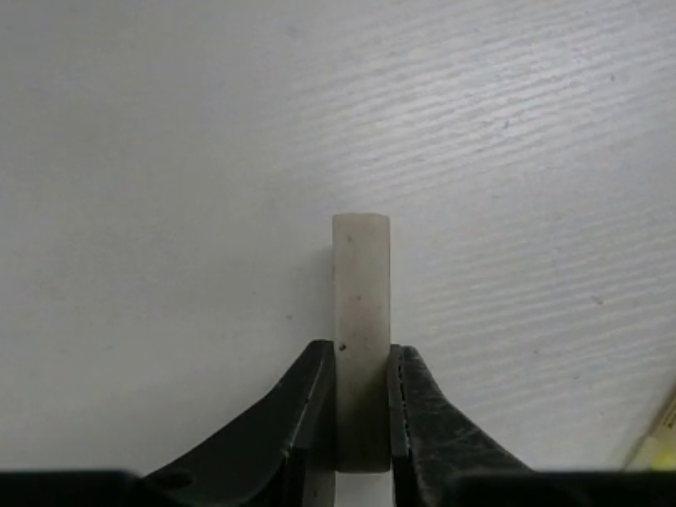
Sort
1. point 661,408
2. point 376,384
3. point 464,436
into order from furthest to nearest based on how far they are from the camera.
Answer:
point 661,408 > point 376,384 > point 464,436

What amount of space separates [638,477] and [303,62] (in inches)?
6.12

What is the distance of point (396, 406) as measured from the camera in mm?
102

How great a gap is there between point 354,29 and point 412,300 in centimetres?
7.2

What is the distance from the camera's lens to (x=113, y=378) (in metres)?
0.173

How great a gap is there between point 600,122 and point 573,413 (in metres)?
0.077

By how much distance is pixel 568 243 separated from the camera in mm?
167

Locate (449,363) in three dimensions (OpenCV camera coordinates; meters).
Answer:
(0.029, 0.029, 0.168)

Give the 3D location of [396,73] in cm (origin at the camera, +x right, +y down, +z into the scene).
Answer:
(1.5, -4.7, 17.1)

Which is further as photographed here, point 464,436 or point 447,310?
point 447,310

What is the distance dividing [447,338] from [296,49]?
85 millimetres

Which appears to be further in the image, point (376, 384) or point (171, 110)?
point (171, 110)

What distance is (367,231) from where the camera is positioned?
0.151m

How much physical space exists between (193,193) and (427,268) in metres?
0.064

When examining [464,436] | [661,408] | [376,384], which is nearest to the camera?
[464,436]

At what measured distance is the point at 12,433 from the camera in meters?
0.174

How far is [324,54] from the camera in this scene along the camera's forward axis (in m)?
0.173

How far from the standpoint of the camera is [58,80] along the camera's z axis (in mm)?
176

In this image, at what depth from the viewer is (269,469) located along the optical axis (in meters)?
0.077

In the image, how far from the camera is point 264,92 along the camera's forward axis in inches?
6.81

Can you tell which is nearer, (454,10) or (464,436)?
(464,436)

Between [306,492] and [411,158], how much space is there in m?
0.106

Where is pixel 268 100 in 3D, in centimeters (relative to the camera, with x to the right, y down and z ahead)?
(-1.8, -4.0, 17.3)
